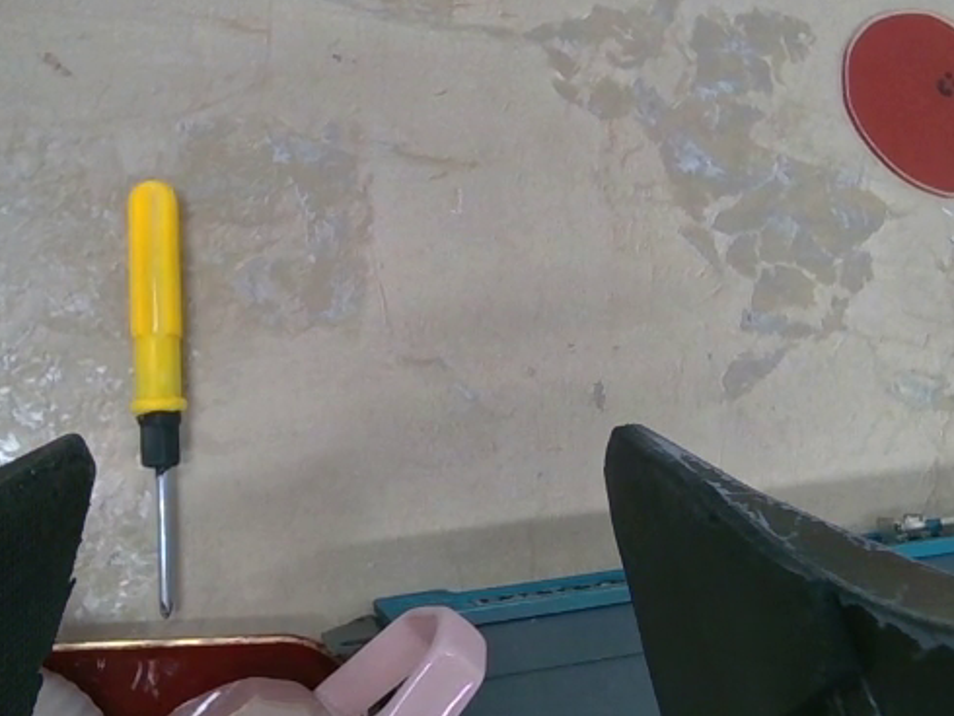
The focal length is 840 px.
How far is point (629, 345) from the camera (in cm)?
32.8
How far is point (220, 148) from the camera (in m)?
0.31
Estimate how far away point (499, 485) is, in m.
0.31
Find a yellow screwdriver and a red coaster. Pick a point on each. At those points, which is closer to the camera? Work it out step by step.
Yellow screwdriver: pixel (152, 203), depth ≈ 29.0 cm
Red coaster: pixel (921, 90), depth ≈ 37.4 cm
Compare the depths: 29.0 < 37.4
Closer to the camera: yellow screwdriver
